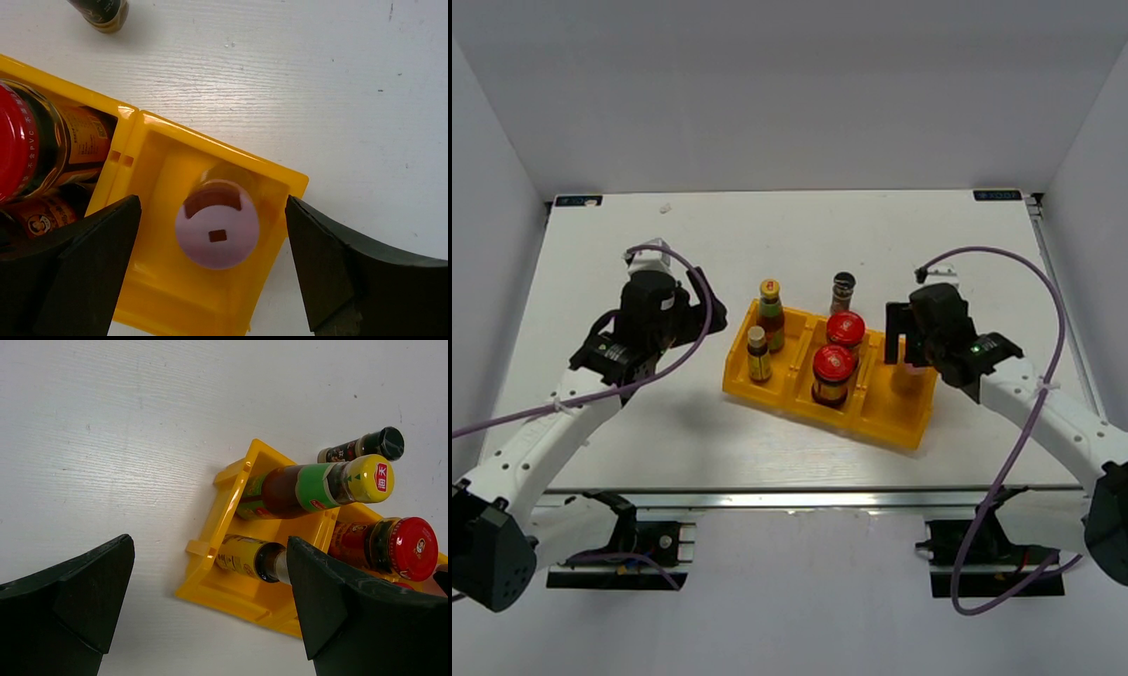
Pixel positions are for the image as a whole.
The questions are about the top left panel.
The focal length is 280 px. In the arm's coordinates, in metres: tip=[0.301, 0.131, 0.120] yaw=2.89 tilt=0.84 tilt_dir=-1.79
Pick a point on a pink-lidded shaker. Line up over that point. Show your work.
Pink-lidded shaker: at (217, 225)
Going straight down, the gripper lands at: (212, 202)
Offset right in the image: about 0.003 m
Offset up in the image: about -0.012 m
Image right, in the arm's axes = (cos(yaw), sin(yaw)) = (cos(2.89), sin(2.89)) = (-0.969, 0.249)
Image up, in the arm's axes = (-sin(yaw), cos(yaw)) = (-0.249, -0.969)
Move = offset right * image right + offset up * image up = 0.003 * (-0.969, 0.249) + (-0.012) * (-0.249, -0.969) = (0.000, 0.012) m
New position = tip + move = (0.301, 0.131) + (0.000, 0.012) = (0.301, 0.143) m
Distance to move = sqrt(0.000^2 + 0.012^2) = 0.012 m
Lined up before moving (within 0.02 m)? 0.012 < 0.02, so yes
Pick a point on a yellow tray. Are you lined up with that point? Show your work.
Yellow tray: at (158, 147)
Going straight down, the gripper lands at: (212, 202)
Offset right in the image: about -0.048 m
Offset up in the image: about 0.033 m
Image right, in the arm's axes = (cos(yaw), sin(yaw)) = (cos(2.89), sin(2.89)) = (-0.969, 0.249)
Image up, in the arm's axes = (-sin(yaw), cos(yaw)) = (-0.249, -0.969)
Move = offset right * image right + offset up * image up = -0.048 * (-0.969, 0.249) + 0.033 * (-0.249, -0.969) = (0.038, -0.044) m
New position = tip + move = (0.301, 0.131) + (0.038, -0.044) = (0.339, 0.087) m
Distance to move = sqrt(0.038^2 + (-0.044)^2) = 0.058 m
Lined up (within 0.02 m)? 0.058 >= 0.02, so no
